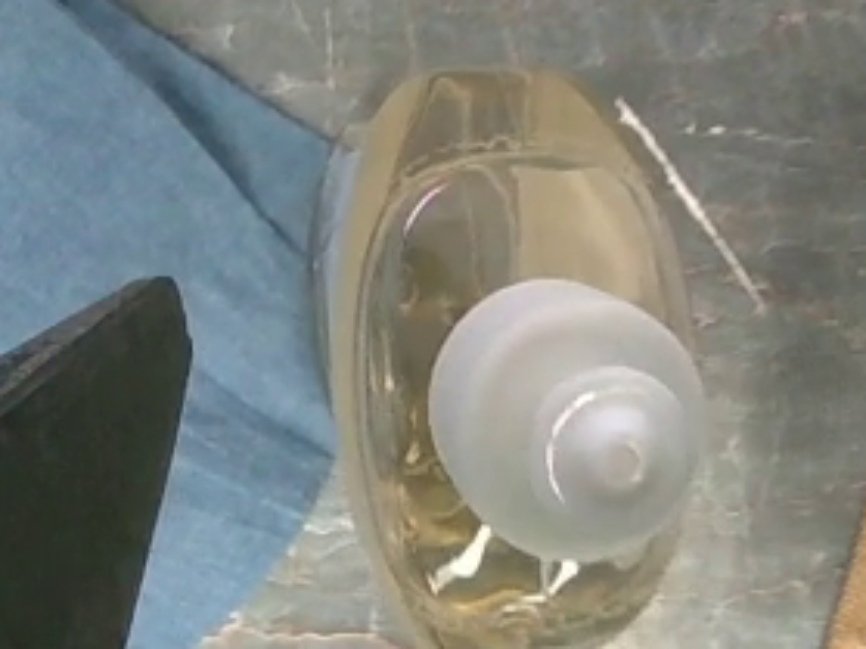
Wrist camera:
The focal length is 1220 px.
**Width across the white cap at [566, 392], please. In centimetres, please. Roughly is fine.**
3 cm

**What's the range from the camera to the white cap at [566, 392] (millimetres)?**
129 mm

